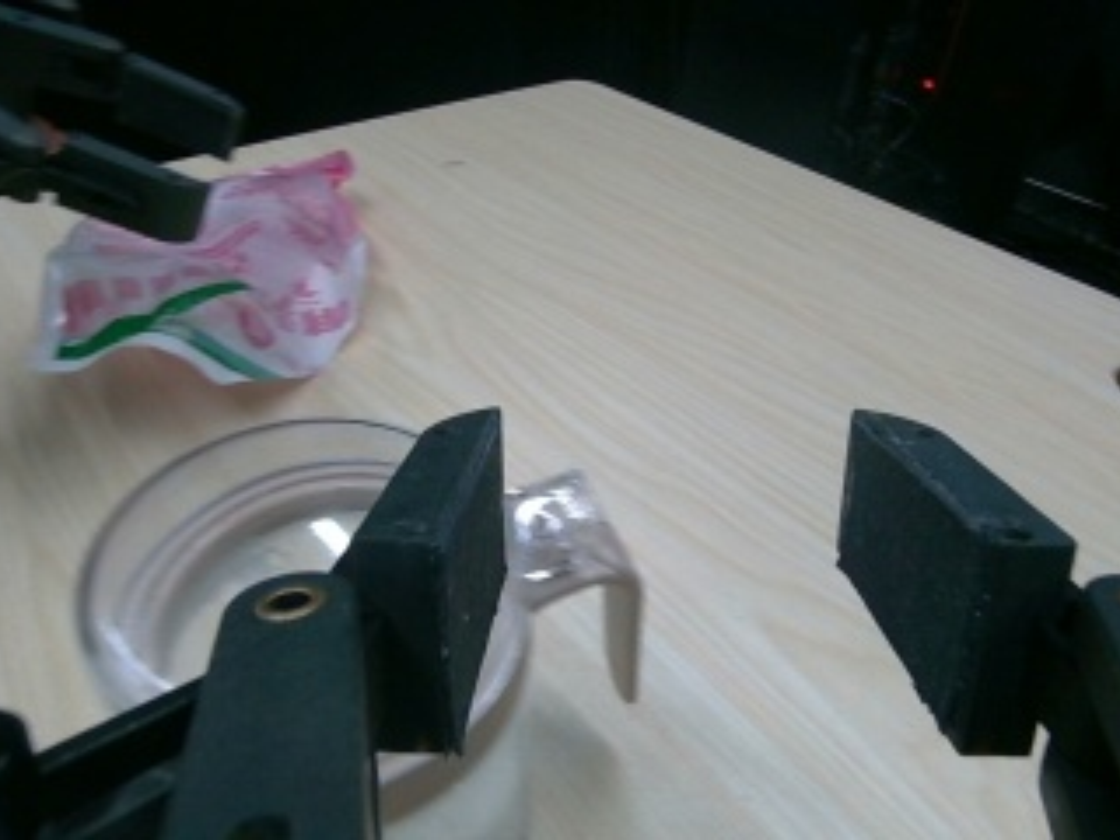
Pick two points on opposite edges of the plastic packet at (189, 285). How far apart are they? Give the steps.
Physical span ≈ 13.6 cm
Edge pixels: (42, 310), (366, 256)
Span in the image = √((366 − 42)² + (310 − 256)²) = 328 px
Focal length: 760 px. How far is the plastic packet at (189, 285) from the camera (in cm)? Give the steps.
Depth = focal length × physical span / span in the image = 760 × 13.6 / 328 = 31.5 cm
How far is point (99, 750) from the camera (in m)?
0.061
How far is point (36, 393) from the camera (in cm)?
32.4
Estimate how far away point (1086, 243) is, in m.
1.844
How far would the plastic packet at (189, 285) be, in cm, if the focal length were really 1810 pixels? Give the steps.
Depth = focal length × physical span / span in the image = 1810 × 13.6 / 328 = 75.0 cm
